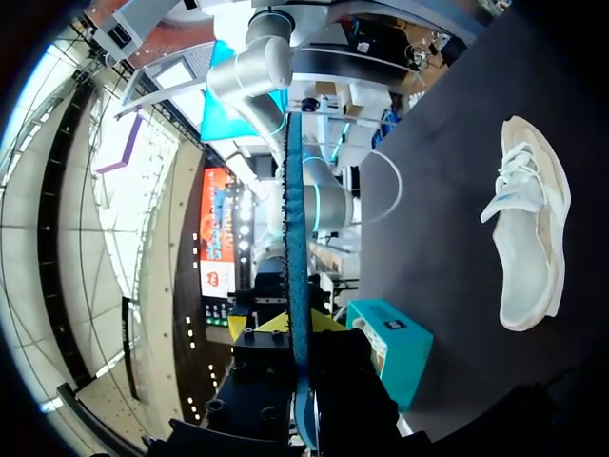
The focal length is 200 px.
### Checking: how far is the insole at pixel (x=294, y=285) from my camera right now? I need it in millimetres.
70 mm

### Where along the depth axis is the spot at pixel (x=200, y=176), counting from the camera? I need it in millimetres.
6095 mm

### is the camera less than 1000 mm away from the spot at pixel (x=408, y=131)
yes

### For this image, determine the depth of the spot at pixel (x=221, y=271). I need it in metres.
6.342 m

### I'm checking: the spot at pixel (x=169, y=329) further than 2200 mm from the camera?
yes

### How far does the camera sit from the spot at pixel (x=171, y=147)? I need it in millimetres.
4529 mm

